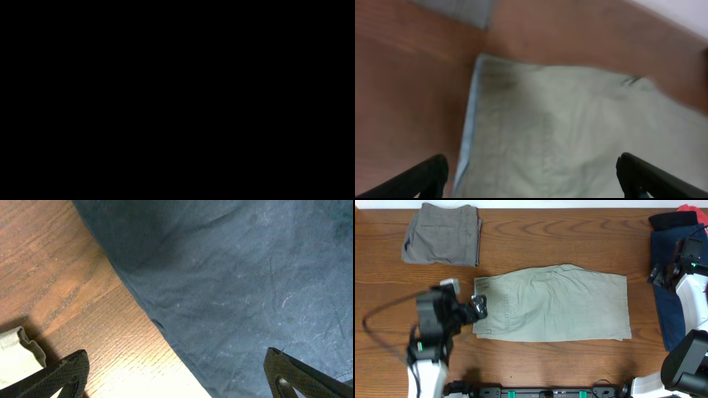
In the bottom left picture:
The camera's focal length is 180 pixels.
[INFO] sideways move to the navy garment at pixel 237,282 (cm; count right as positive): 7.3
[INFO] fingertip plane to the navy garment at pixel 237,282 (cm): 12.9
